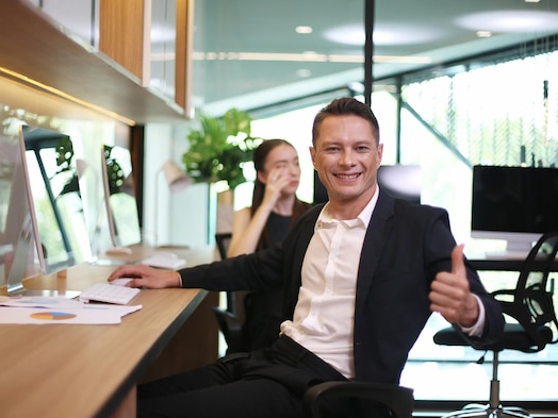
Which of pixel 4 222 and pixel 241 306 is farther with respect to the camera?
pixel 241 306

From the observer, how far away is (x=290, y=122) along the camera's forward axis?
17.8ft

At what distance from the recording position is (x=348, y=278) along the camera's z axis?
7.37ft

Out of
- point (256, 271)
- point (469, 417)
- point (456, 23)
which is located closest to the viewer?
point (256, 271)

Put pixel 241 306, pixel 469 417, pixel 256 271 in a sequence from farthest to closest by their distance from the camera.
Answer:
1. pixel 469 417
2. pixel 241 306
3. pixel 256 271

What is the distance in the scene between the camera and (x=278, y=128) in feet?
17.9

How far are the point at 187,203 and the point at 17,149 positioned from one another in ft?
8.15

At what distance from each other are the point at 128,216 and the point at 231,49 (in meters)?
1.80

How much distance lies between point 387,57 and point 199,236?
1.87 meters

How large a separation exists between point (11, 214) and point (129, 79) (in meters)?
0.74

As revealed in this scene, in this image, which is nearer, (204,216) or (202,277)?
(202,277)

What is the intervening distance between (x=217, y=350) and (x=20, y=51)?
282cm

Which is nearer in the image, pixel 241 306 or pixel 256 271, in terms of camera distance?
pixel 256 271

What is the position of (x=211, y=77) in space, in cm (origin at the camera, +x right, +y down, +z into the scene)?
(-50, -97, 560)

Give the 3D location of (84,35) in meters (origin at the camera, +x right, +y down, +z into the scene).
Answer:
(-0.64, -0.57, 2.51)

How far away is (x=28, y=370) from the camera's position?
59.2 inches

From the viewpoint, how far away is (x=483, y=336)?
1.97 meters

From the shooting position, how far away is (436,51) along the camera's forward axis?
5.30 metres

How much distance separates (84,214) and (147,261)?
2.23 feet

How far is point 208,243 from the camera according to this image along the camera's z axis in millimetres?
5665

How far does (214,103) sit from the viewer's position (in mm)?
5616

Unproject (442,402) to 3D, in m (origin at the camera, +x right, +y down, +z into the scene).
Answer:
(1.08, 1.28, 5.06)

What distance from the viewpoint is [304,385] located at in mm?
2070
